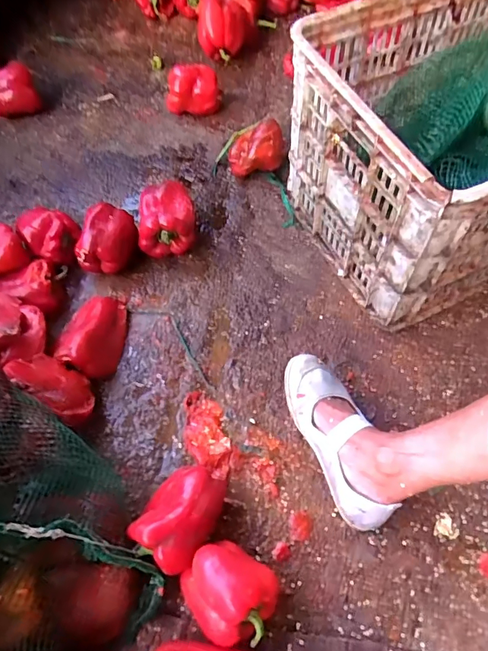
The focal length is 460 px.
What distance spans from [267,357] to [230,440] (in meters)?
0.14

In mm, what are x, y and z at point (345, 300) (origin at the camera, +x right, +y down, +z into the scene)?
(165, -40, 745)

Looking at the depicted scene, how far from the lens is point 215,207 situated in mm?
852

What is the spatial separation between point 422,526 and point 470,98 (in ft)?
1.98

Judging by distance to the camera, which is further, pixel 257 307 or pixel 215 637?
pixel 257 307

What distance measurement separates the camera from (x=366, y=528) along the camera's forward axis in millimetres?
550

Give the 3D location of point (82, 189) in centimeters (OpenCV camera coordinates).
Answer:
(-29.4, -24.7, 87.2)

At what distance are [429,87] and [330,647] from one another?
2.577ft

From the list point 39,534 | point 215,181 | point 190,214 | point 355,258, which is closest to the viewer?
point 39,534

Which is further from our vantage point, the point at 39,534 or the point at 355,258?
the point at 355,258

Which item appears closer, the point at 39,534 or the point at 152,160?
the point at 39,534

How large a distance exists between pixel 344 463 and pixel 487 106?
56.6 cm

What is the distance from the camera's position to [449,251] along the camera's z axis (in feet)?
1.84

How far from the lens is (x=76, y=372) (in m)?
0.65

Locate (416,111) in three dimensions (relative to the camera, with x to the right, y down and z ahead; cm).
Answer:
(28.5, -35.2, 76.8)

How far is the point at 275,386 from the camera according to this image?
67.3 cm

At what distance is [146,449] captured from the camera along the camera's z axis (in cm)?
63.2

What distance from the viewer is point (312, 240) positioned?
0.80m

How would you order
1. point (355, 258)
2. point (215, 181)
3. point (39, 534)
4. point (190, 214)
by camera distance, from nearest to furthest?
point (39, 534)
point (355, 258)
point (190, 214)
point (215, 181)

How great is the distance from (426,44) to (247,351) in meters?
0.54

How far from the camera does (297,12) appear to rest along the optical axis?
105.9 cm

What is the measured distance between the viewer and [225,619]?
18.37 inches

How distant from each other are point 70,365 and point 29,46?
806mm
